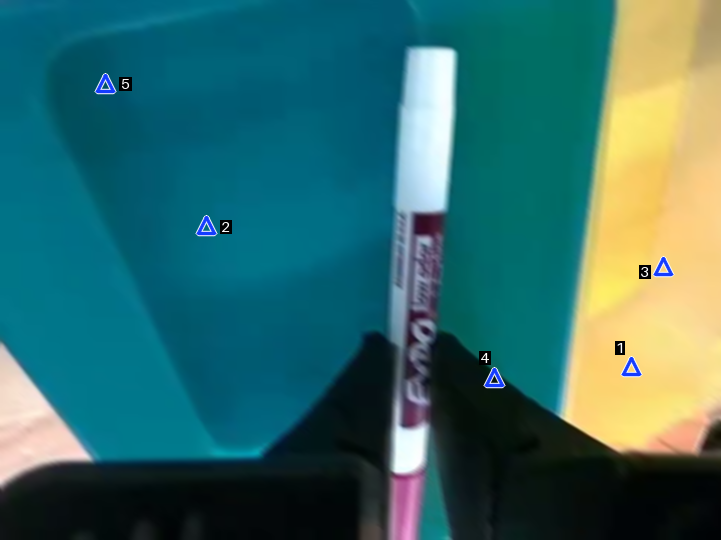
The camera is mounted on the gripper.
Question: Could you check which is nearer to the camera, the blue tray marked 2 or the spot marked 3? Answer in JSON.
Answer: {"result": "blue tray marked 2"}

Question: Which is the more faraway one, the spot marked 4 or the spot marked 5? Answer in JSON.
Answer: {"result": "spot marked 5"}

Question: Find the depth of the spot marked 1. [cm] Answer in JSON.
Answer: {"result_cm": 24.2}

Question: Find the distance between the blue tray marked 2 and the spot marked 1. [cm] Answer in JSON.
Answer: {"result_cm": 21.4}

